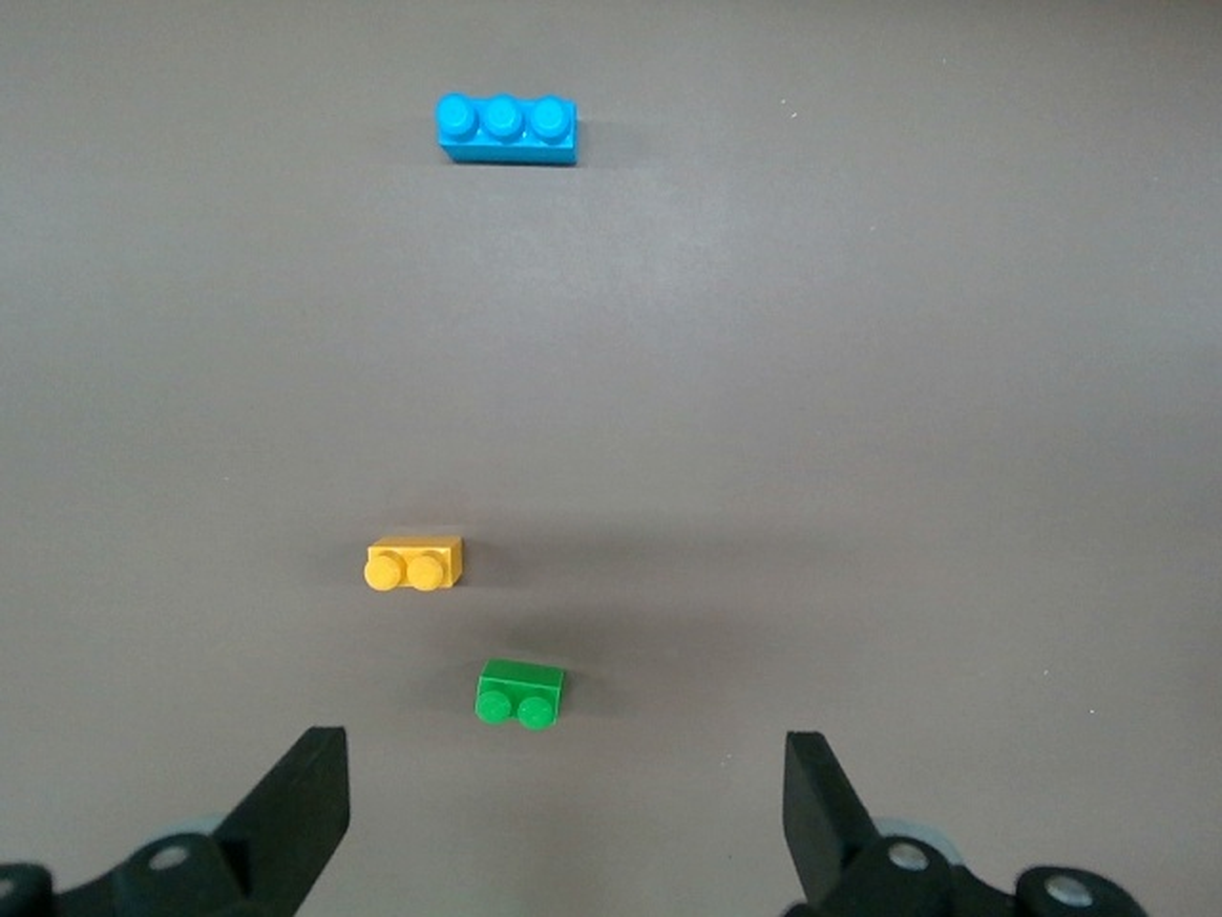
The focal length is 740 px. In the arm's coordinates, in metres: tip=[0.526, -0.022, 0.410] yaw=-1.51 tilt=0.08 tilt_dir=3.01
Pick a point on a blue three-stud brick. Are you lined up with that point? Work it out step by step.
Blue three-stud brick: pixel (506, 128)
Where the gripper would land: (611, 458)
Error right in the picture ~ -0.063 m
Error up in the picture ~ 0.231 m
Picture right, in the arm's axes = (cos(yaw), sin(yaw)) = (cos(-1.51), sin(-1.51)) = (0.061, -0.998)
Picture up, in the arm's axes = (-sin(yaw), cos(yaw)) = (0.998, 0.061)
Move = error right * picture right + error up * picture up = -0.063 * (0.061, -0.998) + 0.231 * (0.998, 0.061) = (0.227, 0.077) m
Goal = tip + move = (0.526, -0.022) + (0.227, 0.077) = (0.753, 0.055) m
Length of the move = sqrt(0.227**2 + 0.077**2) = 0.240 m
Lined up (within 0.02 m)? 0.240 >= 0.02, so no
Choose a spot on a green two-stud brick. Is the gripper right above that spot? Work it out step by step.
Green two-stud brick: pixel (518, 692)
Where the gripper would land: (611, 458)
Error right in the picture ~ -0.073 m
Error up in the picture ~ -0.167 m
Picture right, in the arm's axes = (cos(yaw), sin(yaw)) = (cos(-1.51), sin(-1.51)) = (0.061, -0.998)
Picture up, in the arm's axes = (-sin(yaw), cos(yaw)) = (0.998, 0.061)
Move = error right * picture right + error up * picture up = -0.073 * (0.061, -0.998) + (-0.167) * (0.998, 0.061) = (-0.171, 0.063) m
Goal = tip + move = (0.526, -0.022) + (-0.171, 0.063) = (0.355, 0.041) m
Length of the move = sqrt((-0.171)**2 + 0.063**2) = 0.182 m
Lined up (within 0.02 m)? 0.182 >= 0.02, so no
